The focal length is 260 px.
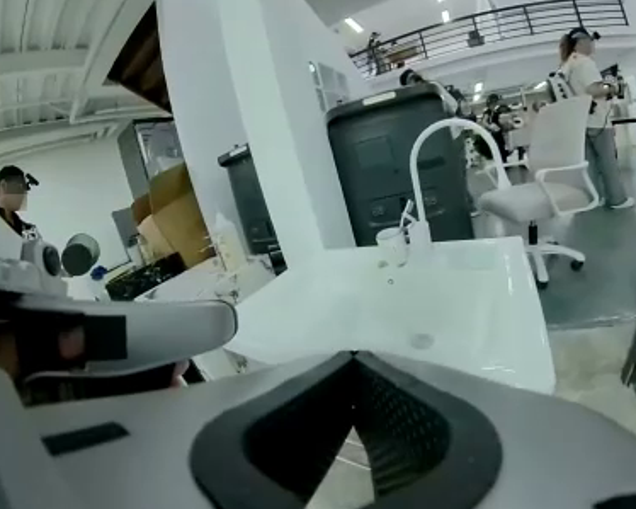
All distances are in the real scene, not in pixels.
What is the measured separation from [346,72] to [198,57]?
82.44 inches

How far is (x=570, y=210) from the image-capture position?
0.796m

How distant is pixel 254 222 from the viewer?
1.523m

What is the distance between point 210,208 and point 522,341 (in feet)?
5.730

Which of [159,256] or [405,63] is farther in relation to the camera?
[405,63]

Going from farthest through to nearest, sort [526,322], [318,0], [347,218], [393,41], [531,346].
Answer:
[393,41] → [318,0] → [347,218] → [526,322] → [531,346]

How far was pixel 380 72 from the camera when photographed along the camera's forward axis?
4883mm

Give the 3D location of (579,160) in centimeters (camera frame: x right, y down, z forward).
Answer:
(113.5, -39.4, 73.0)

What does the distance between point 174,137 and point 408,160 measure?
7.687 ft

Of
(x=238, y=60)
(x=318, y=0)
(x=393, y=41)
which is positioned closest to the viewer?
(x=238, y=60)

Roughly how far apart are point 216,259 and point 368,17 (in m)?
6.434

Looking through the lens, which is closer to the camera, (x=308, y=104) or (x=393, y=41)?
(x=308, y=104)

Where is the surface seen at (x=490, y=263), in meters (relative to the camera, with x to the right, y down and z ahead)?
(0.409, 0.027, 0.527)

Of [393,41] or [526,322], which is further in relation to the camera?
[393,41]

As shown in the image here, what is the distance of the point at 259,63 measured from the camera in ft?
2.485

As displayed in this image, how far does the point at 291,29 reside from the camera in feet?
2.624

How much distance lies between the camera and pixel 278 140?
84.9cm

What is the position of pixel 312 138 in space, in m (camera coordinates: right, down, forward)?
(-0.030, -0.431, 0.903)

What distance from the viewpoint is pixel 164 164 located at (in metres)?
2.172

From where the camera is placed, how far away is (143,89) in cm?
239.0

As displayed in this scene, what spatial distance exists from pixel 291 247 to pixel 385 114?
0.660 metres

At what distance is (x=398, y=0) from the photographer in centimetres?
389.7

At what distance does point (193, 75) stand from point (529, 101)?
228.35 inches
